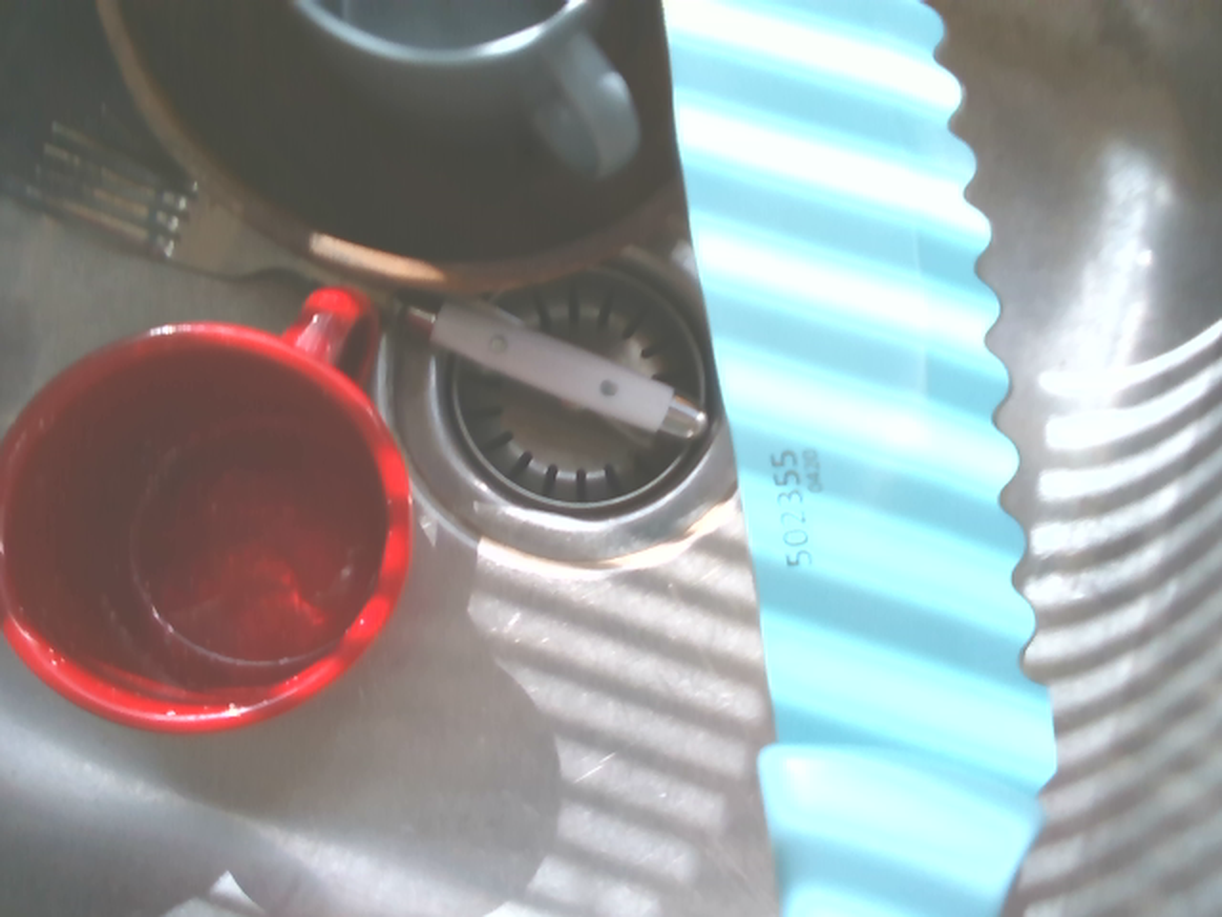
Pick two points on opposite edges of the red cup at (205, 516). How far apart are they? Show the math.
True span ≈ 8.7 cm
Edges: (205, 323), (205, 728)
Apparent span = 728 - 323 = 405 px
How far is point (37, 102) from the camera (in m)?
0.327
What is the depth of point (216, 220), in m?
0.329
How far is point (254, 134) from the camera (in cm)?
30.5
